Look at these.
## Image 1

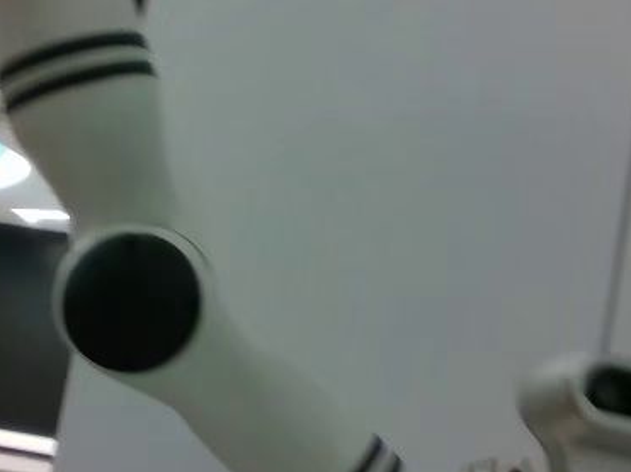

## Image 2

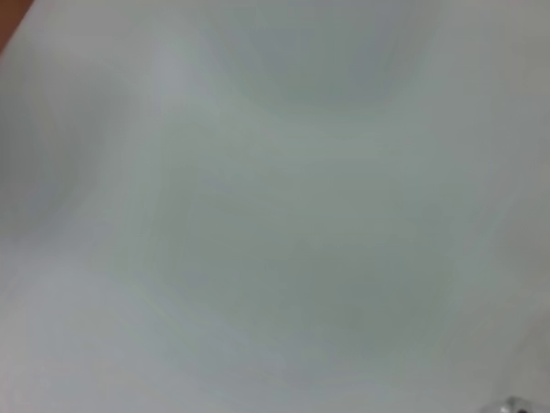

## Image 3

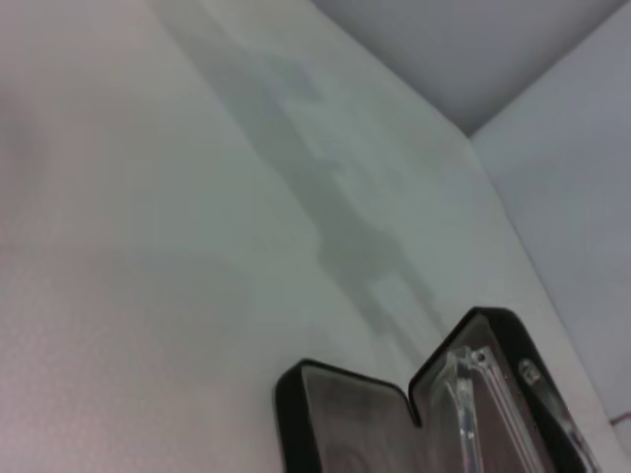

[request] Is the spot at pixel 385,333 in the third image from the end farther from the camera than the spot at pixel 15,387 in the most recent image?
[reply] Yep
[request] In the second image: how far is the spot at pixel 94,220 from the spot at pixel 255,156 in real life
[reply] About 5.7 cm
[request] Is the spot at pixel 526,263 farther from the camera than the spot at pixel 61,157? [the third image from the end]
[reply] Yep
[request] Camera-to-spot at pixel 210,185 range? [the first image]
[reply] About 75.8 cm
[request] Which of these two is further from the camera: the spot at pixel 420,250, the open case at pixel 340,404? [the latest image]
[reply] The spot at pixel 420,250
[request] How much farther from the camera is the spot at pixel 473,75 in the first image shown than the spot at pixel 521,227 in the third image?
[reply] 13.8 cm
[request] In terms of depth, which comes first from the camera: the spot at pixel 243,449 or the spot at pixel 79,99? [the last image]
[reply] The spot at pixel 243,449
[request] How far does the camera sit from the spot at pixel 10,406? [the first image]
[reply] About 561.5 cm
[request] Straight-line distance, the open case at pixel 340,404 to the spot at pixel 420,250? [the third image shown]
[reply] About 20.6 cm
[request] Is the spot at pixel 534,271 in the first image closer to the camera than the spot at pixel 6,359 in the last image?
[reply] Nope
